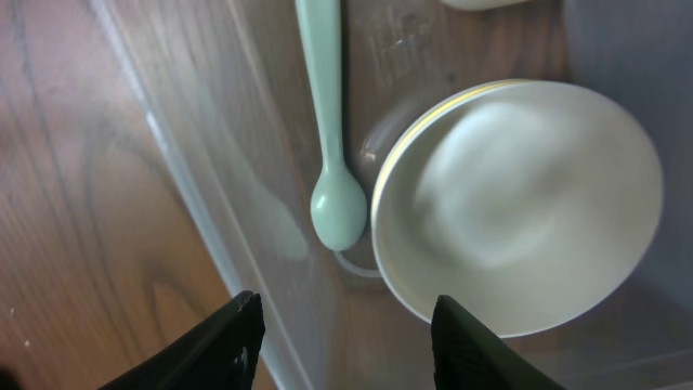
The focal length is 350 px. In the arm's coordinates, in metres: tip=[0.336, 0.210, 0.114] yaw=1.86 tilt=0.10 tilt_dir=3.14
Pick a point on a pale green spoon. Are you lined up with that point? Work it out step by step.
Pale green spoon: at (338, 199)
Spot straight below the gripper: (338, 189)
Gap right in the picture ≈ 0.000 m
Gap up in the picture ≈ -0.007 m
Picture right, in the arm's axes = (cos(yaw), sin(yaw)) = (cos(1.86), sin(1.86)) = (-0.285, 0.958)
Picture up, in the arm's axes = (-sin(yaw), cos(yaw)) = (-0.958, -0.285)
Move = gap right × picture right + gap up × picture up = 0.000 × (-0.285, 0.958) + (-0.007) × (-0.958, -0.285) = (0.007, 0.002) m
Goal = tip + move = (0.336, 0.210) + (0.007, 0.002) = (0.343, 0.212) m
Length of the move = √(0.007² + 0.002²) = 0.007 m
Lined up (within 0.02 m)? 0.007 < 0.02, so yes
